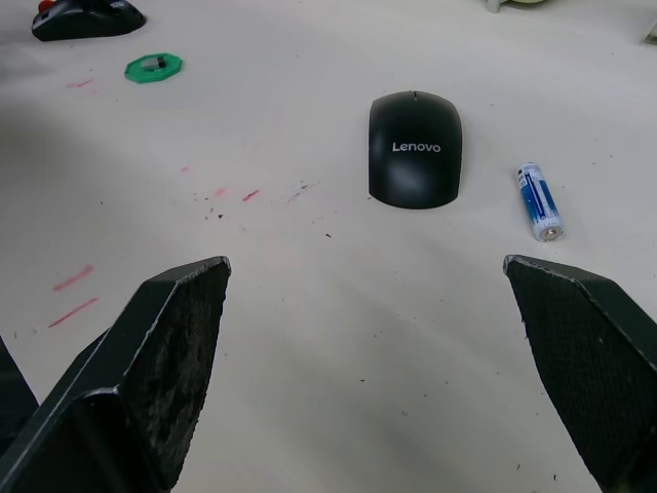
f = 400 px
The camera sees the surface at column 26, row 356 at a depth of seventeen centimetres.
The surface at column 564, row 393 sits eight centimetres from the camera.
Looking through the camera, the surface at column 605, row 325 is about seven centimetres away.
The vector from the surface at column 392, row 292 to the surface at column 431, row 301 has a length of two centimetres.
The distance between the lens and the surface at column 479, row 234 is twenty centimetres.
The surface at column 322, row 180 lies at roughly twenty-four centimetres from the camera.
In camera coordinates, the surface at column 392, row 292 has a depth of eighteen centimetres.
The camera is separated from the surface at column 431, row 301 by eighteen centimetres.
